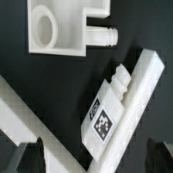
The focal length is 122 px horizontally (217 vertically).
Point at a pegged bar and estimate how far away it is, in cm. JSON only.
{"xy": [116, 100], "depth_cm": 17.2}
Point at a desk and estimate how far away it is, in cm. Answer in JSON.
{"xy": [147, 31], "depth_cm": 19.7}
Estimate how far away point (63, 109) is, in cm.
19.7
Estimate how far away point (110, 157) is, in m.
0.18
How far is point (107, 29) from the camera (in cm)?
17.4
